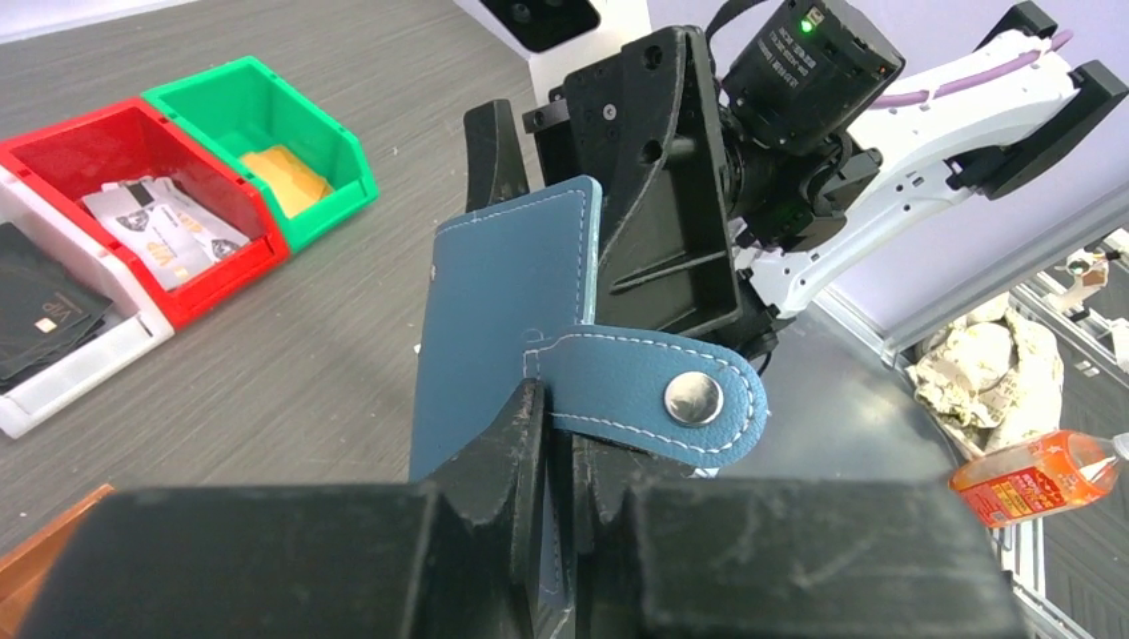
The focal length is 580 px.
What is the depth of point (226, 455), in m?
0.452
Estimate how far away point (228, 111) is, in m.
0.580
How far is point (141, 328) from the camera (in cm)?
44.0
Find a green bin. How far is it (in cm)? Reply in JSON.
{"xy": [237, 107], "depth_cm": 58.7}
